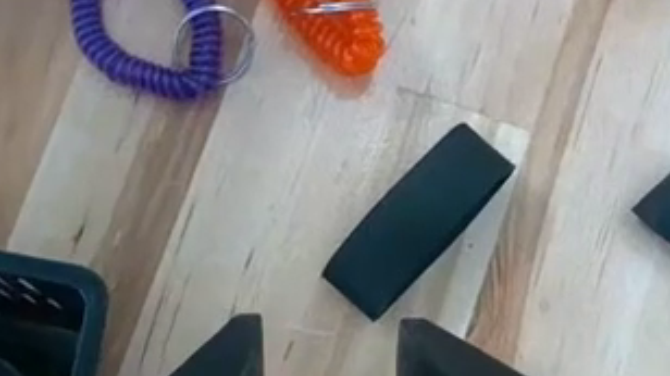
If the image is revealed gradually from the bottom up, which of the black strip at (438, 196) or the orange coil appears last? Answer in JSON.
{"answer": "the orange coil"}
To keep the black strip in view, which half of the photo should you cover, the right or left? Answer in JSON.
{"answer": "left"}
